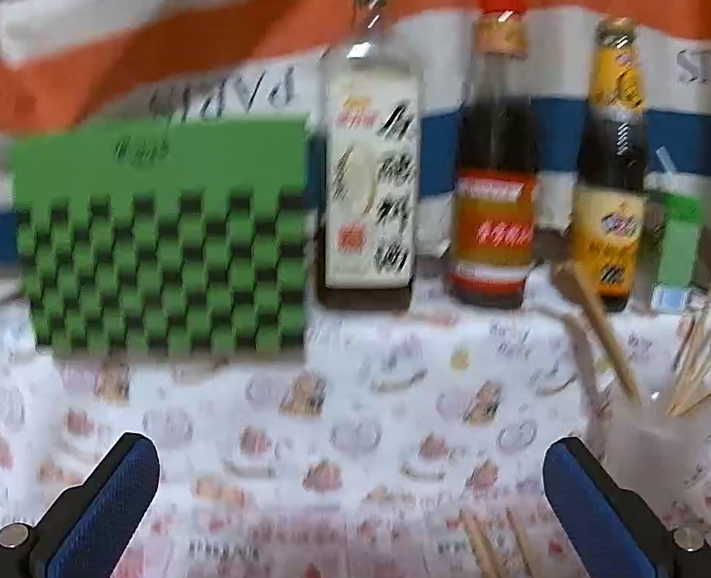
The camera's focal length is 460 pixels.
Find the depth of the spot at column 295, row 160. 23 cm
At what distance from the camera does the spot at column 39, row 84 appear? 25 cm
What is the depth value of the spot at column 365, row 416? 31 cm
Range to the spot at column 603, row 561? 7 cm
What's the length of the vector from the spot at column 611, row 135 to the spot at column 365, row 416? 29 cm
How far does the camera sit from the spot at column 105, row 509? 7 cm
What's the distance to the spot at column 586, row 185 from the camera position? 33 cm
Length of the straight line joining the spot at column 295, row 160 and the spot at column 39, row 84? 22 cm
